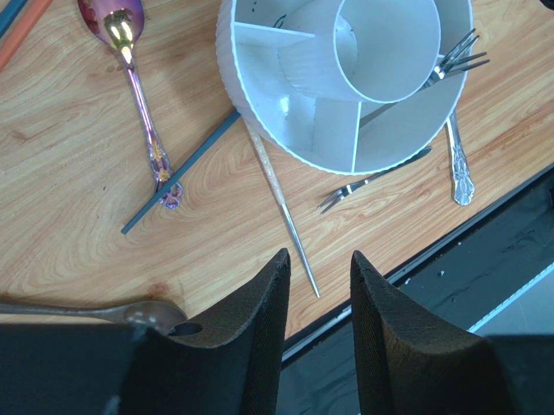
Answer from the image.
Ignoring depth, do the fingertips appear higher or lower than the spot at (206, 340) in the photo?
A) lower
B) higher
B

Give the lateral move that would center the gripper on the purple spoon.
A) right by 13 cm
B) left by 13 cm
B

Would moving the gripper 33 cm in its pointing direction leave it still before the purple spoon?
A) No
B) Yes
A

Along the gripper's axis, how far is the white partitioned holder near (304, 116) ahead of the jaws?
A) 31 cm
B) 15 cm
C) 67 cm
B

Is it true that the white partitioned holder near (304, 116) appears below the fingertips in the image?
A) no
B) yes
A

